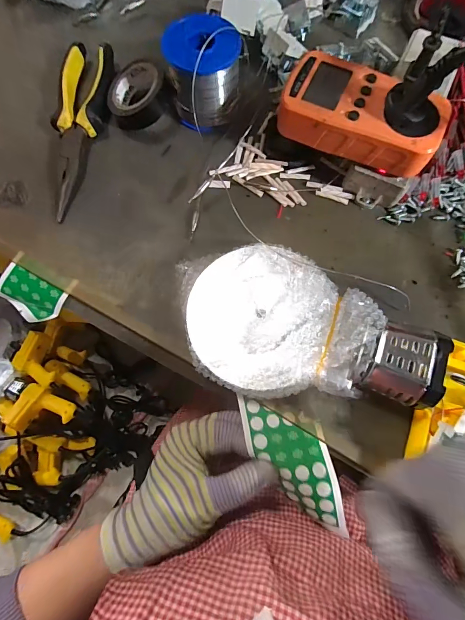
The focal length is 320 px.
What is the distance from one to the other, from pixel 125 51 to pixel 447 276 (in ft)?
1.335

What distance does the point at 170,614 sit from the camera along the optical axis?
16.5 cm

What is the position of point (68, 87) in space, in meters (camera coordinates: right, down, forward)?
(-0.161, -0.218, 0.315)

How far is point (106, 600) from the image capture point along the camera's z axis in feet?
0.569

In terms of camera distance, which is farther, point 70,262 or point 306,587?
point 70,262

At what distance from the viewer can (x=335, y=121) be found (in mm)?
249

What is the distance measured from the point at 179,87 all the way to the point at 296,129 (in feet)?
0.400

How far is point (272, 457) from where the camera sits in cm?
23.7

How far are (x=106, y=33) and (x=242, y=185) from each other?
0.244m

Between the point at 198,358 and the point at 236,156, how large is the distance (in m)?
0.203

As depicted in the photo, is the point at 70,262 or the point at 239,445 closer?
the point at 239,445

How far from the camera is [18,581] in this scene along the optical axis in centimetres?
23.8

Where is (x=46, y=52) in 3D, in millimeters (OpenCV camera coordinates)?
(-199, -275, 344)

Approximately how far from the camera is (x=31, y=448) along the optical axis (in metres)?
0.876

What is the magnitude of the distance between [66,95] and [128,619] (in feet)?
1.333

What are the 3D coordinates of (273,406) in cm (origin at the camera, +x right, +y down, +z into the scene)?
(3.2, 7.6, 25.5)

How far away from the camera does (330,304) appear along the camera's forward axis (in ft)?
0.825

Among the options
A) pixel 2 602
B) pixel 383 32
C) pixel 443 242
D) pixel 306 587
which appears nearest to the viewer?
pixel 306 587

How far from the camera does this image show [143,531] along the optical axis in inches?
9.24

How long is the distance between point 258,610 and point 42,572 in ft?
0.577

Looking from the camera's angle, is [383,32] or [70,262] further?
[383,32]

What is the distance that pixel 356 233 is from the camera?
11.79 inches

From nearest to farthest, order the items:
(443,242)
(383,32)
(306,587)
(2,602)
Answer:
(306,587), (2,602), (443,242), (383,32)
